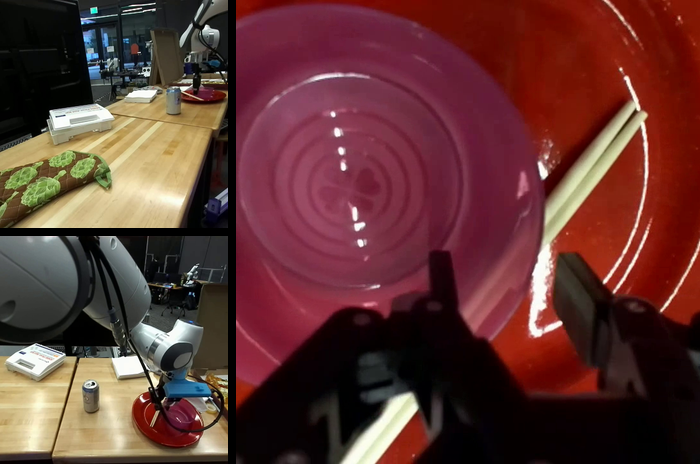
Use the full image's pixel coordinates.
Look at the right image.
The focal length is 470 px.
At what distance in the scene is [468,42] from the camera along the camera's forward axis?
162 millimetres

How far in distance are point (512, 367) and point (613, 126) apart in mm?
107

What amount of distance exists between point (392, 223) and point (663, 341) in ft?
0.34

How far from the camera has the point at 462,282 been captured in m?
0.17

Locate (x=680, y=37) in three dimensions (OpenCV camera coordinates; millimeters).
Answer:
(69, -64, 163)

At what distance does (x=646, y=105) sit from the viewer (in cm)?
17.6

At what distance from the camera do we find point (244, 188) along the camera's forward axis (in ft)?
0.55

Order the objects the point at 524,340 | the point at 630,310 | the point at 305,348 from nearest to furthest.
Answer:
the point at 305,348 < the point at 630,310 < the point at 524,340

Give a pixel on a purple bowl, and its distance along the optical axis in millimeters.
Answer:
(351,181), 173 millimeters

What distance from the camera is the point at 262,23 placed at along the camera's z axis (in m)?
0.14

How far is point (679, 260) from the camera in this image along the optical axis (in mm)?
188

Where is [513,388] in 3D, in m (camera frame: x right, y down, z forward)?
(0.008, 0.029, 0.089)

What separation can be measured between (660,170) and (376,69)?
0.11 meters

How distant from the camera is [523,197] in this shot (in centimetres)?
16.9

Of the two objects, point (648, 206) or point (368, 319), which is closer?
point (368, 319)

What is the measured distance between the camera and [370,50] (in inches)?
6.09

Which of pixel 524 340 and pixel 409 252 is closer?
pixel 409 252

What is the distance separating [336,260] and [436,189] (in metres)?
0.05
